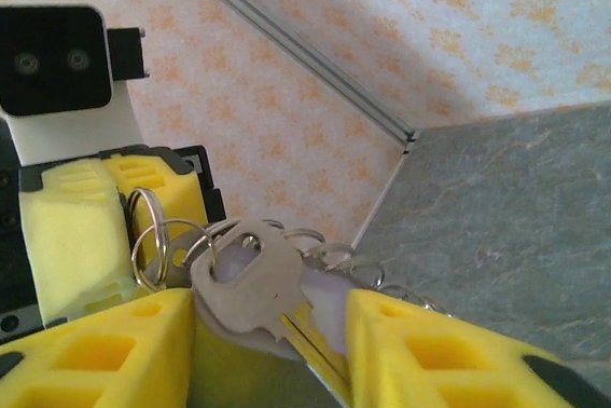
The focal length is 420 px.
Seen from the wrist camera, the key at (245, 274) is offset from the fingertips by 0.6 centimetres left.
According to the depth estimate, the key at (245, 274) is 9.5 centimetres from the camera.
